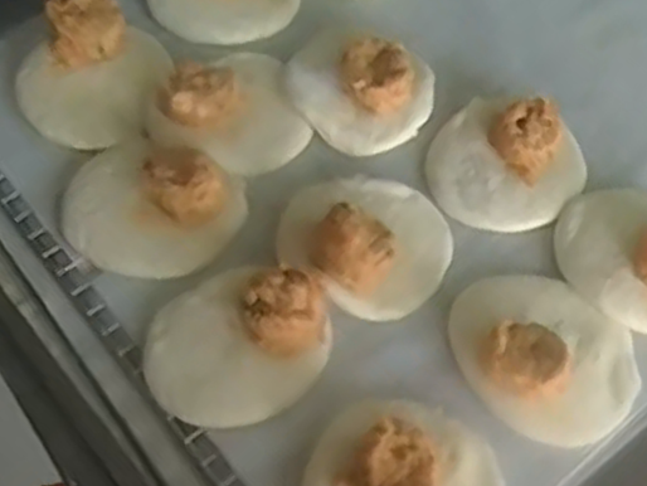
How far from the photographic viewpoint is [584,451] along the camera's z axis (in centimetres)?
41.7

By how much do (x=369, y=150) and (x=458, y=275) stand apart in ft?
0.298

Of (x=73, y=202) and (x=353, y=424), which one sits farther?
(x=73, y=202)

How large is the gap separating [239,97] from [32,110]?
114 mm

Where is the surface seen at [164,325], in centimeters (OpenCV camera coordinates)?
(-7.6, 4.0, 44.9)

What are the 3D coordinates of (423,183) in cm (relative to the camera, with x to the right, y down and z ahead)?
(5.5, -3.2, 48.8)

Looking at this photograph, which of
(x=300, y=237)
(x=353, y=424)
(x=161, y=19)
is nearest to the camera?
(x=353, y=424)

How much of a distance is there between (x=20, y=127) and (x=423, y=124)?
0.221 meters

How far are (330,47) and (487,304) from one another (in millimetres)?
184

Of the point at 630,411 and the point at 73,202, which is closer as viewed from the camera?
the point at 630,411

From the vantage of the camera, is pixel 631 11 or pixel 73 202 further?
pixel 631 11

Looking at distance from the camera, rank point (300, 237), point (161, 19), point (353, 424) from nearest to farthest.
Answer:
1. point (353, 424)
2. point (300, 237)
3. point (161, 19)

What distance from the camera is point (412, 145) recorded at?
50.0 cm

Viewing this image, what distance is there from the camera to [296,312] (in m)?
0.421

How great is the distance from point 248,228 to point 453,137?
12.4cm

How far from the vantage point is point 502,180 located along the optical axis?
48.2 cm

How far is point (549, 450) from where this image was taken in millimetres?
418

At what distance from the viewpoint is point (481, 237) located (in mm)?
473

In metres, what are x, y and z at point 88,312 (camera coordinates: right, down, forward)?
(-0.115, 0.035, 0.464)

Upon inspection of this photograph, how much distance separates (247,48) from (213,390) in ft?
0.684

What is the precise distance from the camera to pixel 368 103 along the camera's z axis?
0.494 meters

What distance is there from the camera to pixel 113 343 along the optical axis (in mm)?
455

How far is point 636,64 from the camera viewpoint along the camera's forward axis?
0.526 meters
